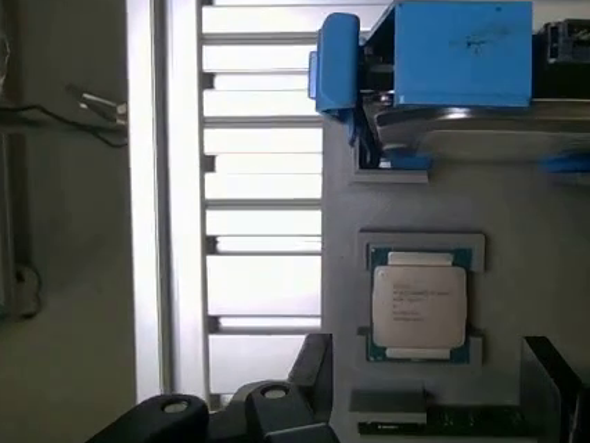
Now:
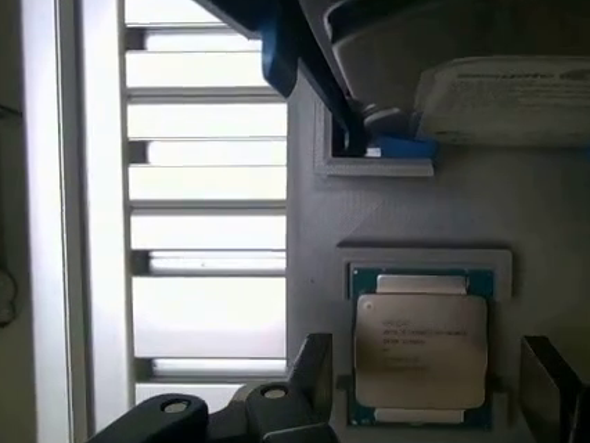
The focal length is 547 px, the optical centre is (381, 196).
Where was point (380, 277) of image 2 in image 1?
[390, 254]
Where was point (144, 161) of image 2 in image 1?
[213, 170]
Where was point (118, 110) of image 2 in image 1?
[196, 133]
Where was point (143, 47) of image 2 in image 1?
[213, 87]
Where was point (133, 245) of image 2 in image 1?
[207, 232]
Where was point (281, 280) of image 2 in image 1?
[318, 257]
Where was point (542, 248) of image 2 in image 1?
[507, 233]
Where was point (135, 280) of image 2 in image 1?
[208, 258]
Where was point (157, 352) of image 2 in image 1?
[223, 311]
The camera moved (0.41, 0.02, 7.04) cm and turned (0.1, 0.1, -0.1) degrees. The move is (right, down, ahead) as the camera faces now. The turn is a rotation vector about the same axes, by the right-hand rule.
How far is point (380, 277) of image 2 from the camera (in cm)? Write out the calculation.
Same point in image 1: (390, 254)
Lens distortion: small
With the camera's turn undone = (390, 254) rotated by (-0.1, -0.1, 0.1) degrees = (389, 255)
Parallax in y = 255 - 277 = -22 px
Pixels from centre = 255 - 196 = 59 px
Depth = (focal length · move down - pixels from centre · move ahead) / parallax = (547 · 0.02 - 59 · 7.04) / (-22) = (10.94 - 415.36) / (-22) = -404.42 / (-22) = 18.4 cm
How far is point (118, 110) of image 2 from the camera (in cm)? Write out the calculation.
Same point in image 1: (196, 133)
Lens distortion: small
With the camera's turn undone = (196, 133) rotated by (-0.1, -0.1, 0.1) degrees = (195, 134)
Parallax in x = 195 - 118 = 77 px
Pixels from centre = 195 - 381 = -186 px
Depth = (focal length · move right - pixels from centre · move ahead) / parallax = (547 · 0.41 - (-186) · 7.04) / 77 = (224.27 - (-1309.44)) / 77 = 1533.71 / 77 = 19.9 cm
